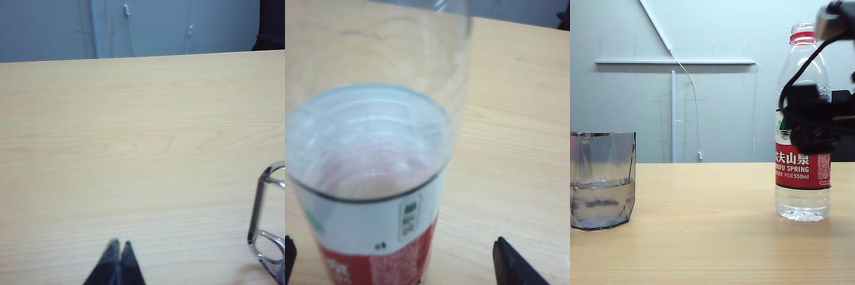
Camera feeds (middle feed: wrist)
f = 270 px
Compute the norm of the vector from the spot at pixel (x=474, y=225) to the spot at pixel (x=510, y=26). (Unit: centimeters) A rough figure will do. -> roughly 51 centimeters
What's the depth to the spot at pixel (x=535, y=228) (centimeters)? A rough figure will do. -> 23 centimeters from the camera.
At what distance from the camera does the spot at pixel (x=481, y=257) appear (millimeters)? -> 203 millimeters, roughly.
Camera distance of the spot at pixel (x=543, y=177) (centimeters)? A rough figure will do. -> The depth is 27 centimeters.
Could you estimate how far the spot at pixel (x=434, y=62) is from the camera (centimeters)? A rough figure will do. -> Roughly 43 centimeters from the viewpoint.
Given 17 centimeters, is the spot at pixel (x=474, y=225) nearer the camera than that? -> no
